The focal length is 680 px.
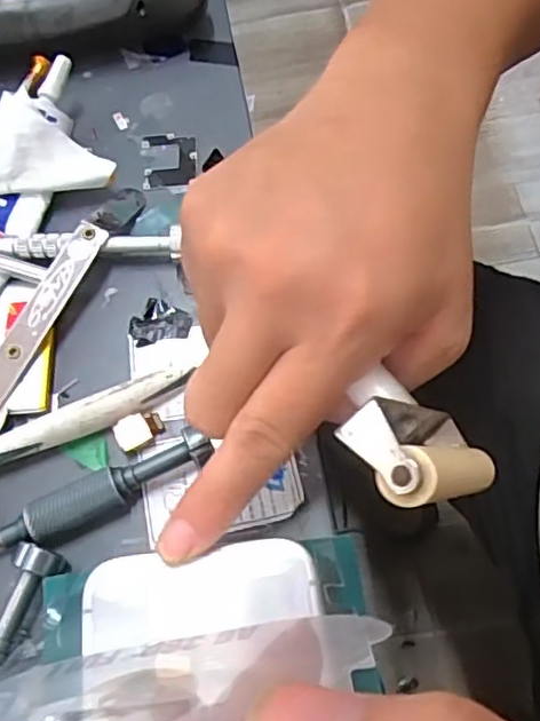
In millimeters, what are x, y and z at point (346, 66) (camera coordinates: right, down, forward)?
(26, -102, 232)

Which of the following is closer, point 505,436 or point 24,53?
point 24,53

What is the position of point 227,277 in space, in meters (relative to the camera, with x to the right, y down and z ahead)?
(-0.013, -0.026, 0.209)

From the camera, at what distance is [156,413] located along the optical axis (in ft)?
0.90

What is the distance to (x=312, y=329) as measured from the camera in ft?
0.65

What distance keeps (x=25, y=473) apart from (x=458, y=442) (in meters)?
0.17

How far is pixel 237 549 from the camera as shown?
0.752 ft

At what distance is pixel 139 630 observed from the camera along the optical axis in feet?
0.71

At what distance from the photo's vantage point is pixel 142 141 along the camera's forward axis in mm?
332

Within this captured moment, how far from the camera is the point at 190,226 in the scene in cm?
21.9

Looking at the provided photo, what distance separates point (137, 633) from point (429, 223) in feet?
0.51

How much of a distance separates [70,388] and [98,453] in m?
0.03

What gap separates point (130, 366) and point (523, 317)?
35.9 centimetres

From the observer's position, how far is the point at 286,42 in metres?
1.37

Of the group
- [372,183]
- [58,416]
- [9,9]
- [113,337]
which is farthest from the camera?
[9,9]

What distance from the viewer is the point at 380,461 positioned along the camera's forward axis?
0.18 meters

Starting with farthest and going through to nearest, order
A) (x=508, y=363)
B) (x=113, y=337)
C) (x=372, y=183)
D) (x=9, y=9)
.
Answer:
(x=508, y=363), (x=9, y=9), (x=113, y=337), (x=372, y=183)

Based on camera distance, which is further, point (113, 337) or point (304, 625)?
point (113, 337)

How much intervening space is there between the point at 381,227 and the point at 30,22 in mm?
241

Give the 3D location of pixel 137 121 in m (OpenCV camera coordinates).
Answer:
(-0.067, -0.122, 0.338)

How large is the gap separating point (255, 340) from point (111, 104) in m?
0.20

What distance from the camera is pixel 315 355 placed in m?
0.20

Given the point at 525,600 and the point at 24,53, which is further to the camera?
the point at 525,600
